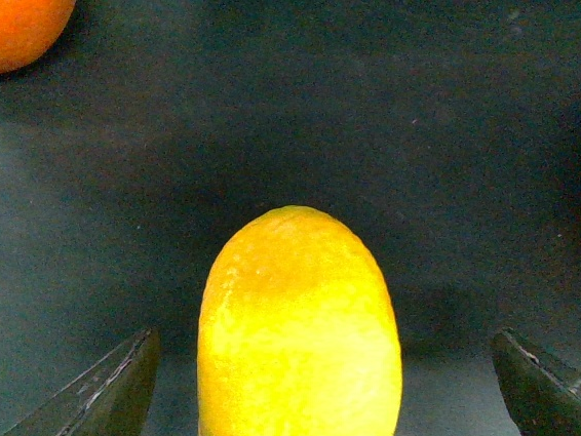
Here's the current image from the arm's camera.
If the gripper moves 0.2 m in the direction it points, is it still short of the orange, or not? Yes or no?
=> no
Move the jaws to point at the orange: how far each way? Report lengths in metres.
=> left 0.111; up 0.065
Estimate the distance from the fingertips to the lemon. Report lengths in metres. Digits only.
=> 0.019
